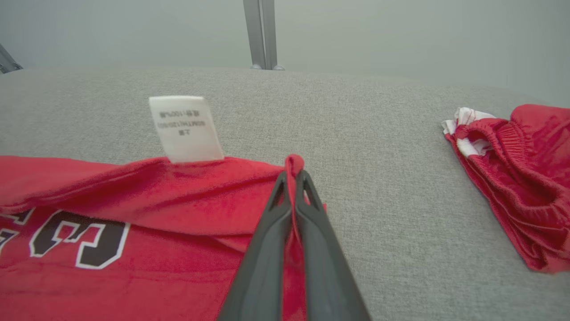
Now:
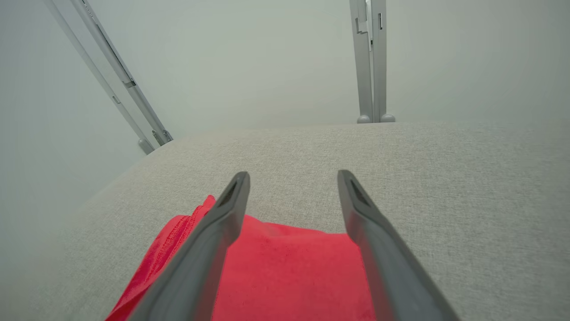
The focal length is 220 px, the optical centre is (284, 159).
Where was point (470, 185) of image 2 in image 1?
[283, 129]
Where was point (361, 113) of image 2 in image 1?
[253, 62]
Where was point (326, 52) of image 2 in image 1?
out of view
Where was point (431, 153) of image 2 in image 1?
[268, 100]
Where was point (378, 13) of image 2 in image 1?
out of view
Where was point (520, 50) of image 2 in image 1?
[389, 16]
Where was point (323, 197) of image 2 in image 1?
[141, 140]
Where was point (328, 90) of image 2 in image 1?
[218, 32]
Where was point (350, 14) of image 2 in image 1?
out of view
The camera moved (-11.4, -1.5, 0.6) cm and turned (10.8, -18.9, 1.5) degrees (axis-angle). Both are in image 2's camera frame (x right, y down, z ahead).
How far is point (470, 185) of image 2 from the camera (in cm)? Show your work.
Match in image 1: (283, 129)
Lens distortion: small
With the camera's turn undone = (283, 129) rotated by (-10.8, 18.9, -1.5) degrees = (358, 170)
Parallax in x = 358 - 470 = -112 px
Pixels from centre = 358 - 284 = 74 px
Depth = (focal length · move right - pixels from centre · move ahead) / parallax = (220 · (-11.4) - 74 · 0.6) / (-112) = (-2508 - 44.4) / (-112) = -2552.4 / (-112) = 22.8 cm
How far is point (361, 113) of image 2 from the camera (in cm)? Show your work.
Match in image 1: (253, 62)
Lens distortion: small
With the camera's turn undone = (253, 62) rotated by (-10.8, 18.9, -1.5) degrees = (324, 108)
Parallax in x = 324 - 361 = -37 px
Pixels from centre = 324 - 284 = 40 px
Depth = (focal length · move right - pixels from centre · move ahead) / parallax = (220 · (-11.4) - 40 · 0.6) / (-37) = (-2508 - 24) / (-37) = -2532 / (-37) = 68.4 cm
